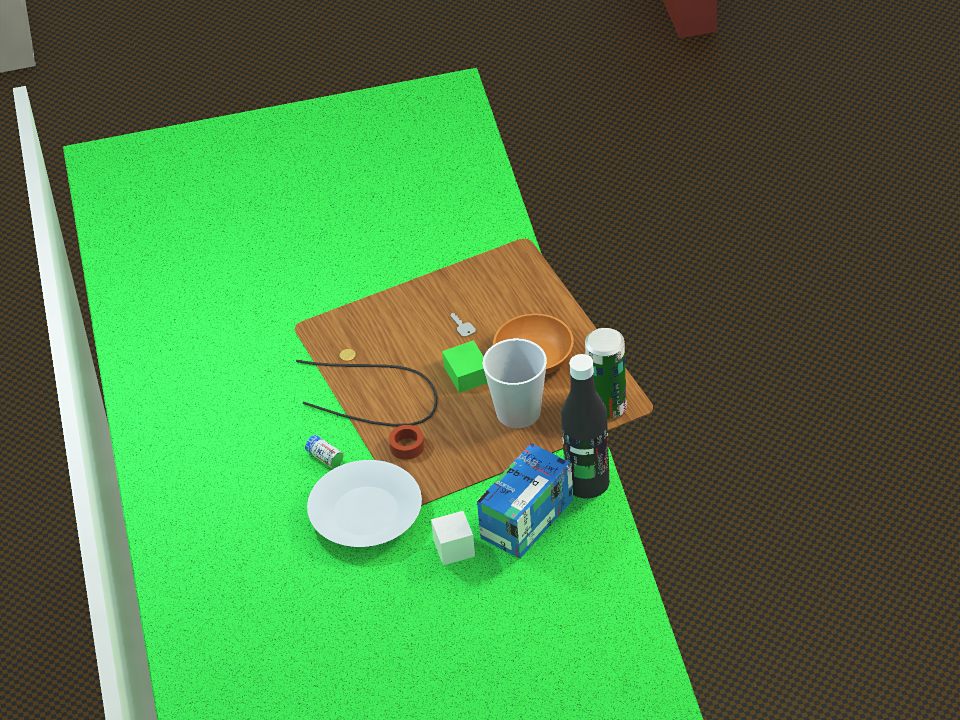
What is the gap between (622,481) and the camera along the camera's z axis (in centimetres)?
461.1

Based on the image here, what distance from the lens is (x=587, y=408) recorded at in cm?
339.8

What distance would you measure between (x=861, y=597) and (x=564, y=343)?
976 millimetres

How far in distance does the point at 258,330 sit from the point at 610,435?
1.086 metres

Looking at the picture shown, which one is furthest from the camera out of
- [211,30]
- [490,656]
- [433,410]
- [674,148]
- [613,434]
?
[211,30]

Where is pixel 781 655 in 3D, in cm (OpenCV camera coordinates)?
(49.7, 48.7, 432.4)

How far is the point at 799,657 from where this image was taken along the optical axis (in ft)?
14.168

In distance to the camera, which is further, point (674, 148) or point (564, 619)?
point (674, 148)

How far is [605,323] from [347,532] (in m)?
1.490

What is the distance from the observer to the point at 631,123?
17.311 feet

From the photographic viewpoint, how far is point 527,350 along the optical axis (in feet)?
11.762

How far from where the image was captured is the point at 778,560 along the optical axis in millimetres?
4464

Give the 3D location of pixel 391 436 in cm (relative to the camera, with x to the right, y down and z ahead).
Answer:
(-12.1, 10.5, 358.1)

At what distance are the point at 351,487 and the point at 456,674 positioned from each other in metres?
0.347

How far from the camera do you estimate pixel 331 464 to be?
356.2cm

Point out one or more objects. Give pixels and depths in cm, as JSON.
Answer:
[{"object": "battery", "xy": [324, 451], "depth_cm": 356.6}, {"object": "bottle", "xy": [585, 431], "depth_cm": 341.4}]

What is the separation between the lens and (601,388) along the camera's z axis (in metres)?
3.554

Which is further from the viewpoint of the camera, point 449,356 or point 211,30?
point 211,30
